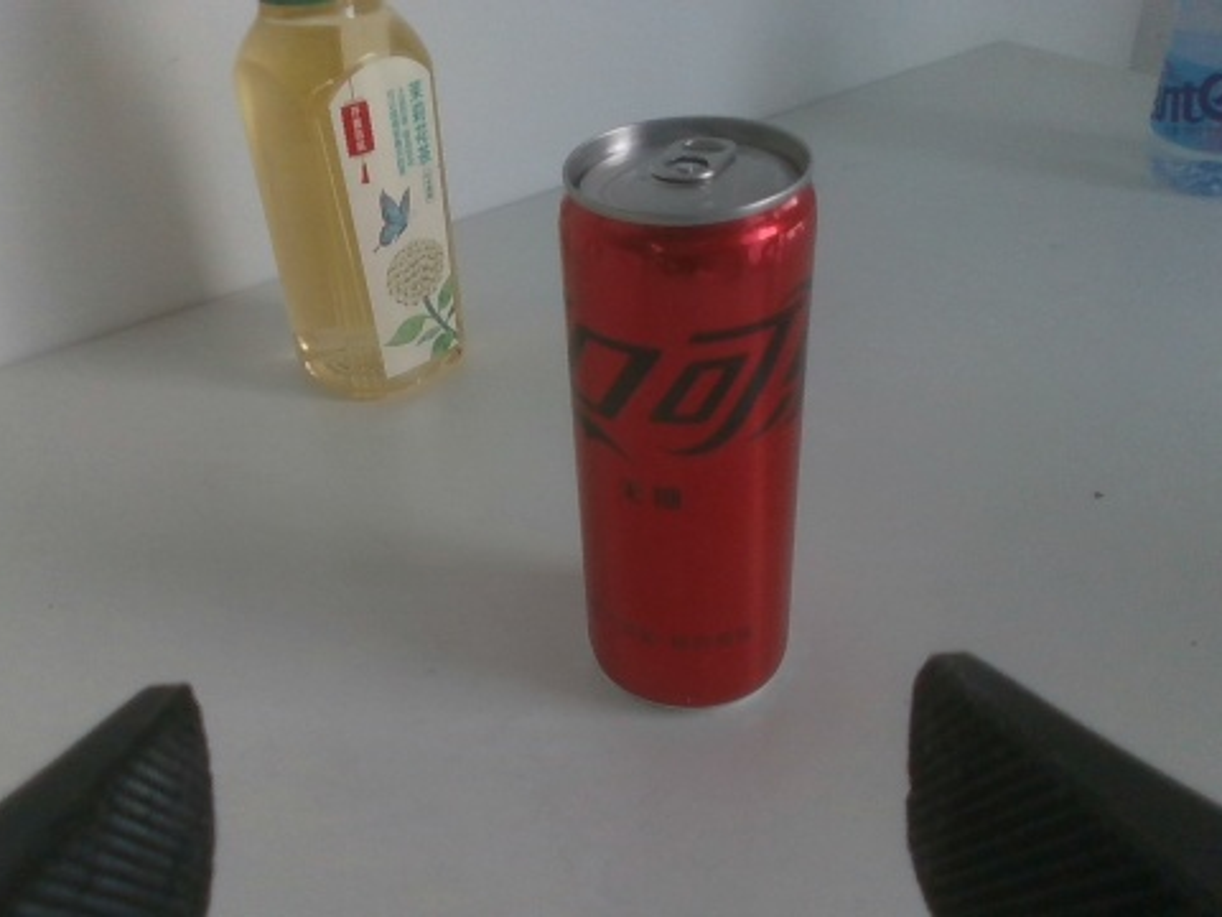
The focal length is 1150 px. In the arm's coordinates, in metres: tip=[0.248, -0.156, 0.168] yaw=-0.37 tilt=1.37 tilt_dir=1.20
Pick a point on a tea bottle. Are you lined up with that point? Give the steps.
Tea bottle: pixel (360, 207)
Going straight down, the gripper lands: below the image
Offset right in the image ≈ -0.065 m
Offset up in the image ≈ 0.318 m
Image right, in the arm's axes = (cos(yaw), sin(yaw)) = (cos(-0.37), sin(-0.37)) = (0.932, -0.362)
Image up, in the arm's axes = (-sin(yaw), cos(yaw)) = (0.362, 0.932)
Move = offset right * image right + offset up * image up = -0.065 * (0.932, -0.362) + 0.318 * (0.362, 0.932) = (0.055, 0.320) m
New position = tip + move = (0.248, -0.156) + (0.055, 0.320) = (0.303, 0.164) m
Length of the move = sqrt(0.055^2 + 0.320^2) = 0.325 m
Lined up (within 0.02 m)? 0.325 >= 0.02, so no
